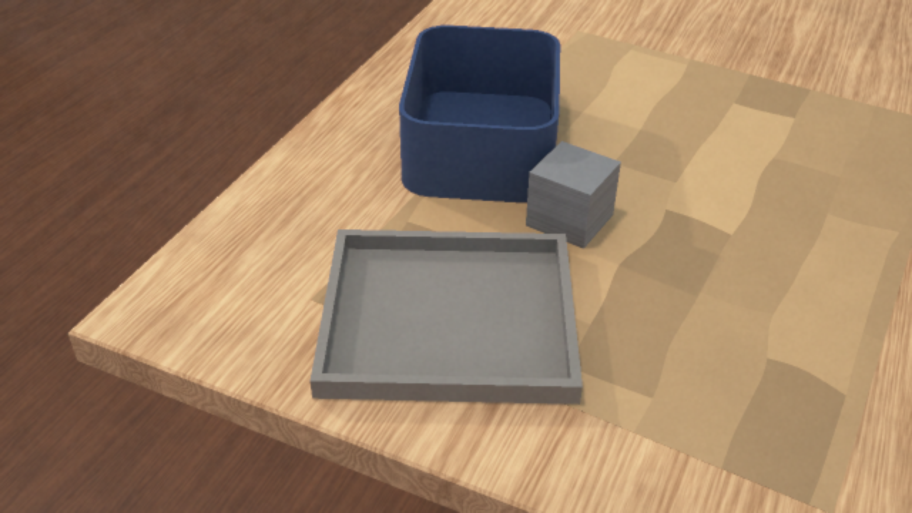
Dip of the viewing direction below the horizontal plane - 40 degrees
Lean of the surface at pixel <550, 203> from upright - 0 degrees
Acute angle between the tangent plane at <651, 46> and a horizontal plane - 1 degree
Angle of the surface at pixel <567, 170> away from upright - 90 degrees
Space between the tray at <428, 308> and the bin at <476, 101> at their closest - 57 mm
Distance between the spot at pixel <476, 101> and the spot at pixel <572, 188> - 206 mm
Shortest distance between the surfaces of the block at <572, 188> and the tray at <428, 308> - 10 mm
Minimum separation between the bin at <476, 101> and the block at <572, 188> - 5 mm
